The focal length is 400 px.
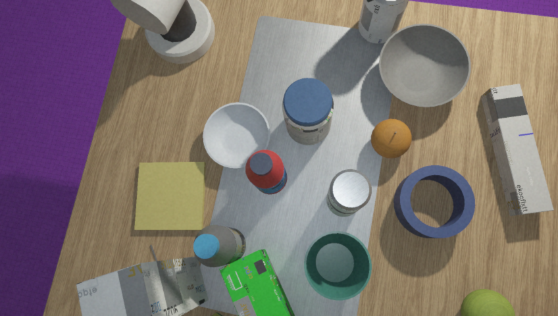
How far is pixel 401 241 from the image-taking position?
24.28 inches

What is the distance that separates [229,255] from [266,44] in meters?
0.371

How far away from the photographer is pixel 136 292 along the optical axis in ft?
1.375

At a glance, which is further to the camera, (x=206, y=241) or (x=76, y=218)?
(x=76, y=218)

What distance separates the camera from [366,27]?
64.8 cm

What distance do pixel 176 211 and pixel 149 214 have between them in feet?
0.146

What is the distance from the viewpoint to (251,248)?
0.632 metres

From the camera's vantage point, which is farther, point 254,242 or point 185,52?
point 185,52

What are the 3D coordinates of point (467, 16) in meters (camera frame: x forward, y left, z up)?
(0.682, -0.320, 0.240)

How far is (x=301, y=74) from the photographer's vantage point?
2.245 feet

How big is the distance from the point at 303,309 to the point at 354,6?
0.511 m

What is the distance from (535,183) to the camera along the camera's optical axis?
58.2 centimetres

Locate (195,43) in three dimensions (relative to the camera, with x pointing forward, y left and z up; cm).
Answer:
(67.5, 14.0, 19.2)

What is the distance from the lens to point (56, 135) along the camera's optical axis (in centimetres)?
151.2

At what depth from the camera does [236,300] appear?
54.1 cm

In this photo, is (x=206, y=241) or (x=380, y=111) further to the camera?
(x=380, y=111)

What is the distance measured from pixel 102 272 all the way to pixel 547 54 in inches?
31.62
